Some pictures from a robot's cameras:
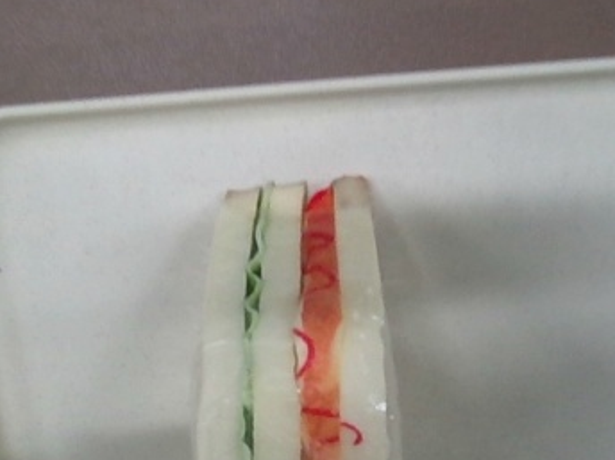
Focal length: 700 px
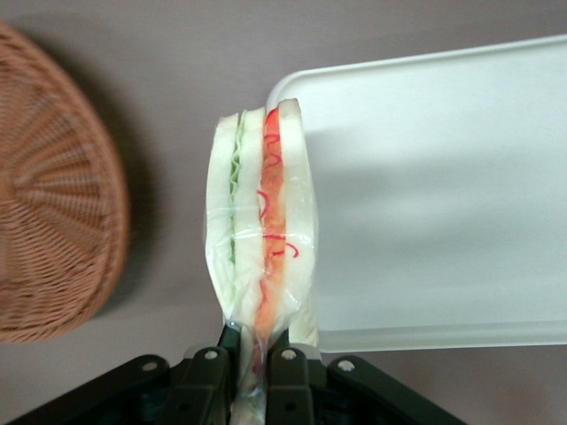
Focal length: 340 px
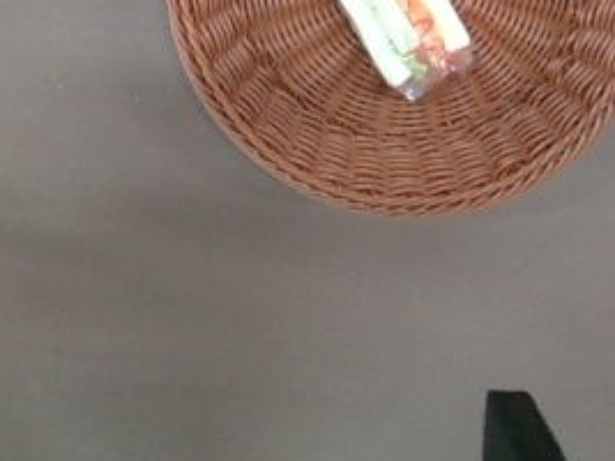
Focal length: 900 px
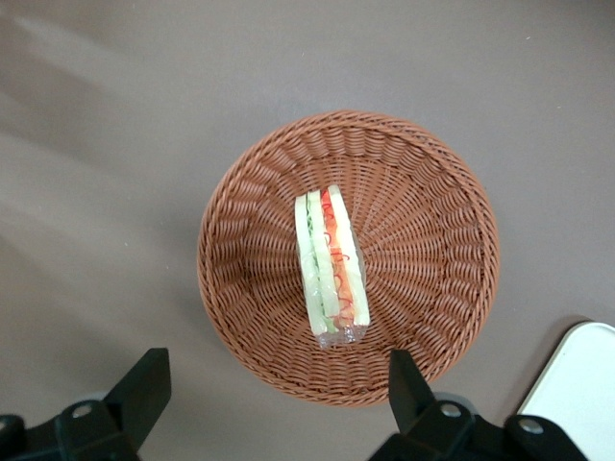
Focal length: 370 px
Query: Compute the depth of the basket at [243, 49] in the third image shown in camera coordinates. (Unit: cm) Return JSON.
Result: {"value_cm": 56.2}
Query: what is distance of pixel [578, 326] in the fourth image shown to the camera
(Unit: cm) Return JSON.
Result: {"value_cm": 41.1}
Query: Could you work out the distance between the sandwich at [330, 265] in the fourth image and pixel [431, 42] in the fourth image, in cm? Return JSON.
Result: {"value_cm": 26.1}
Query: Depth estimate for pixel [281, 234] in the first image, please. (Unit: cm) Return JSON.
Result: {"value_cm": 21.2}
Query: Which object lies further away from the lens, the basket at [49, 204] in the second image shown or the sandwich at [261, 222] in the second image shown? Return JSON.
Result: {"value": "basket"}
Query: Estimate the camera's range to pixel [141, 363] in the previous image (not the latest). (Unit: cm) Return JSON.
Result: {"value_cm": 67.2}
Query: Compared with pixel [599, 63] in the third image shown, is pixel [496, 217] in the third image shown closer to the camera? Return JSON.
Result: {"value": false}
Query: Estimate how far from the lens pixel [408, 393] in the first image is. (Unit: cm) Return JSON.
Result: {"value_cm": 23.8}
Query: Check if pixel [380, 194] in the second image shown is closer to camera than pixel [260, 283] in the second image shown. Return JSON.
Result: {"value": false}
